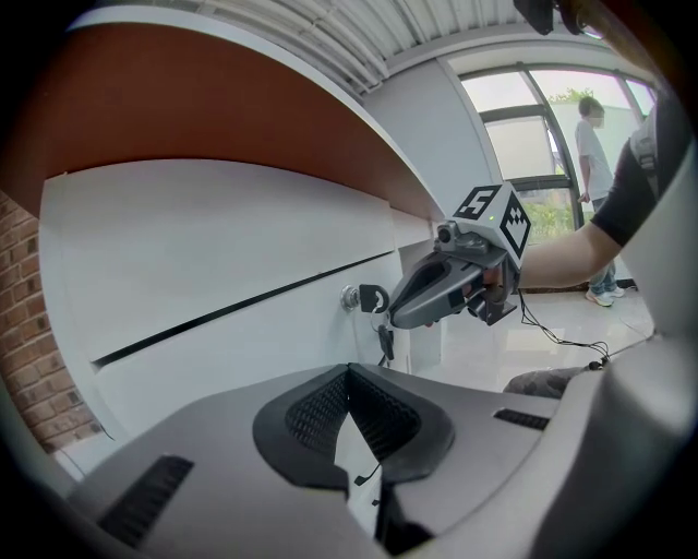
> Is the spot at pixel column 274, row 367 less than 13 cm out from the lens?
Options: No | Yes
Yes
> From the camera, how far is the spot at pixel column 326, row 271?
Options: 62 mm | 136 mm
136 mm
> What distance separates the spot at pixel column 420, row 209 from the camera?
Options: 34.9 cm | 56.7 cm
34.9 cm
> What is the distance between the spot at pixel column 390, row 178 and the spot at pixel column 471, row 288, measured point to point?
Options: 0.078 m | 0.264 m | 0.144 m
0.144 m
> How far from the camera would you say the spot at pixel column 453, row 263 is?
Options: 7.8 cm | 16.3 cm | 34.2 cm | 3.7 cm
16.3 cm
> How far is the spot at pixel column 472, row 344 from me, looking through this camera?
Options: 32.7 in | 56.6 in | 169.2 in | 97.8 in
32.7 in
